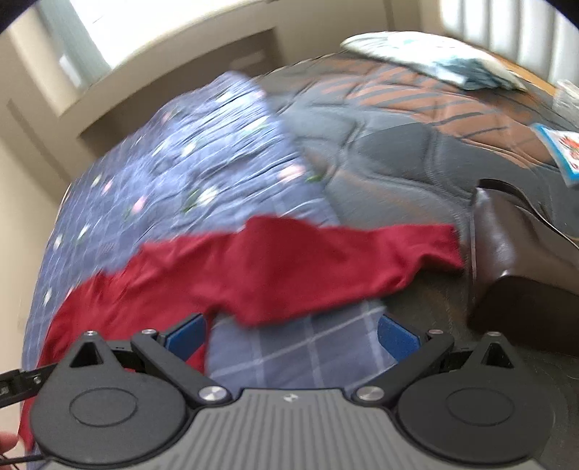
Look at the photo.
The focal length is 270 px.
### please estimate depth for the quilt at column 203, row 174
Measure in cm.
Looks like 56.0cm.

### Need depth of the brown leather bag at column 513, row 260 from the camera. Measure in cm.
Somewhere near 19.7cm.

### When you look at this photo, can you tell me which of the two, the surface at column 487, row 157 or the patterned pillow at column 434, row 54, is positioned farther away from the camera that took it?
the patterned pillow at column 434, row 54

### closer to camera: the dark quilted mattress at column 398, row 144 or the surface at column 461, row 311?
Pretty sure it's the surface at column 461, row 311.

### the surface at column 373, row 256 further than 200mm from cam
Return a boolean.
True

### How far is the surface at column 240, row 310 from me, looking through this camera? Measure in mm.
Its depth is about 333mm.

